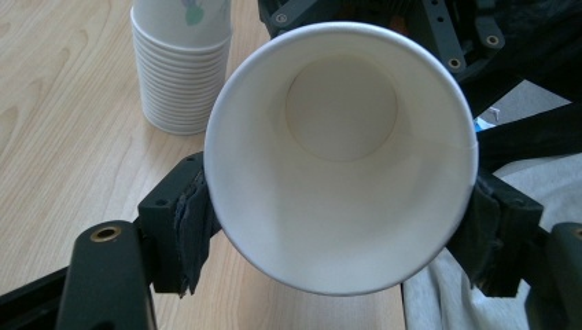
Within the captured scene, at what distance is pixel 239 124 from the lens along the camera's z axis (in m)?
0.09

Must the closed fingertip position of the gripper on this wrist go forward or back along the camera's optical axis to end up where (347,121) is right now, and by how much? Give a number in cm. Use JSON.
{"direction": "forward", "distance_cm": 2.0}

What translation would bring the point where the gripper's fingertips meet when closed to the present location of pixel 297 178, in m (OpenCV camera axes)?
(-0.007, 0.003, 0.012)

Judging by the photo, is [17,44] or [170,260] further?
[17,44]

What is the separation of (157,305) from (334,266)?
0.534 feet

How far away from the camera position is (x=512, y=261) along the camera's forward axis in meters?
0.07

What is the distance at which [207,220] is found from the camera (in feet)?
0.29

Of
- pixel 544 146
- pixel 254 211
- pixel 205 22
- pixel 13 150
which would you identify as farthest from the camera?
pixel 544 146

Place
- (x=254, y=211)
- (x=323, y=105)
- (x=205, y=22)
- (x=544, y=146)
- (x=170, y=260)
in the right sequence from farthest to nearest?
(x=544, y=146), (x=205, y=22), (x=323, y=105), (x=254, y=211), (x=170, y=260)

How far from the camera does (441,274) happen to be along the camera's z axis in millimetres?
251

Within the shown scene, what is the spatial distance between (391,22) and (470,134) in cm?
11.2

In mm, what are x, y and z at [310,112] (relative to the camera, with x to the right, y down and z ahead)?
(9, -24, 135)

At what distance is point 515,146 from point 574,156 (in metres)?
0.06

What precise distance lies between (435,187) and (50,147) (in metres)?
0.28

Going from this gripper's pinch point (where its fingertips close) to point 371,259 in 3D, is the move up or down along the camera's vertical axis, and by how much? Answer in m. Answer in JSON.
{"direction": "down", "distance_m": 0.027}

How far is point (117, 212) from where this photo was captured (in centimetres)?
22.4

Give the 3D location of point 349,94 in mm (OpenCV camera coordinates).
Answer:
(24, -29, 124)

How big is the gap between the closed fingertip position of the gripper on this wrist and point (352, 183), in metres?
0.02

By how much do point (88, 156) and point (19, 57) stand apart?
131mm

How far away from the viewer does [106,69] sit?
296mm

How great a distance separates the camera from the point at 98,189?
23.0cm

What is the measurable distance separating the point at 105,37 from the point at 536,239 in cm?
39.0

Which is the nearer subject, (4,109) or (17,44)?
(4,109)

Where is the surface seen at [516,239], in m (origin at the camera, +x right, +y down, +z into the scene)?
(0.054, 0.018, 0.070)

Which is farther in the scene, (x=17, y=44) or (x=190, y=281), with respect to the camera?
(x=17, y=44)

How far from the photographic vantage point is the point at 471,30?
0.452 ft

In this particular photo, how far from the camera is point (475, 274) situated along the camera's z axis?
77mm
